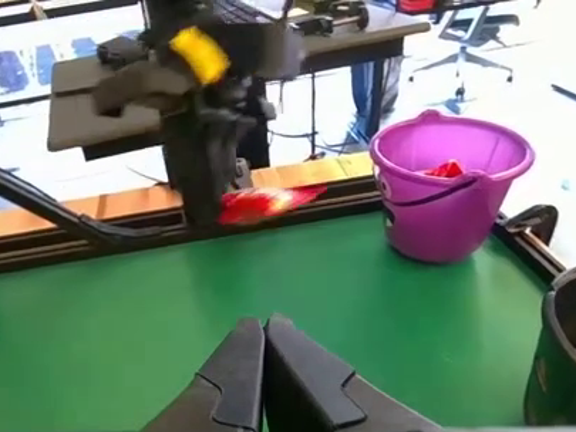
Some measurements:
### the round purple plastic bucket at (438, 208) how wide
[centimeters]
15.8

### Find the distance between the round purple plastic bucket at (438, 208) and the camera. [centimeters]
48.3

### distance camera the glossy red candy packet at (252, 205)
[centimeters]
35.5

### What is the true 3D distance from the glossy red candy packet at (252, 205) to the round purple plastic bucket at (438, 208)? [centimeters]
24.1

